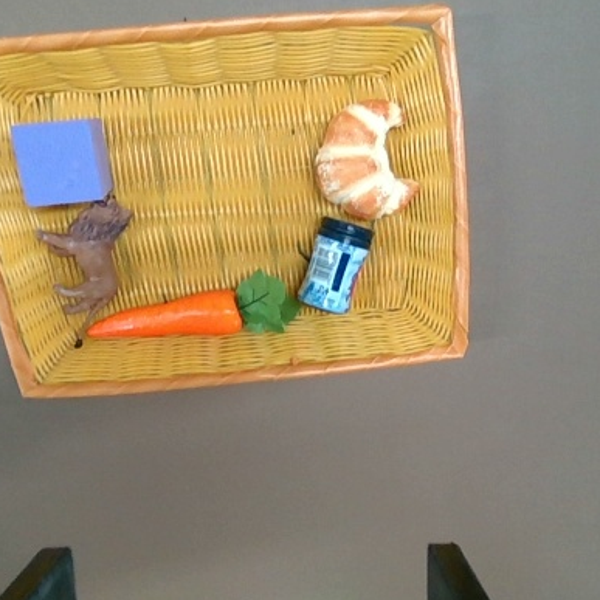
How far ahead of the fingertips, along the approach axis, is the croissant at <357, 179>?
About 0.348 meters, forward only.
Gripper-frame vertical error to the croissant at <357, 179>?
For the arm to point straight at the croissant at <357, 179>, its up/down shift in gripper coordinates is 0.149 meters up.
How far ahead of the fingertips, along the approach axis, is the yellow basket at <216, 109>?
About 0.376 meters, forward only.
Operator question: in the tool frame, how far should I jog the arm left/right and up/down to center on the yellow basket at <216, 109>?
The gripper should go 0.052 meters left and 0.212 meters up.
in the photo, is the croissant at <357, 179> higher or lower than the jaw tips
The croissant at <357, 179> is higher in the photo.
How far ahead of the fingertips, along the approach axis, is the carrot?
About 0.375 meters, forward only.
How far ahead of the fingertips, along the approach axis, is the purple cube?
About 0.314 meters, forward only.
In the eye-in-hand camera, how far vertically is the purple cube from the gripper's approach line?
Nudge it 0.154 meters up.
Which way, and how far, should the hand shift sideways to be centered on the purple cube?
0.161 meters left or so.
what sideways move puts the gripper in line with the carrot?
Maybe 0.061 meters left.
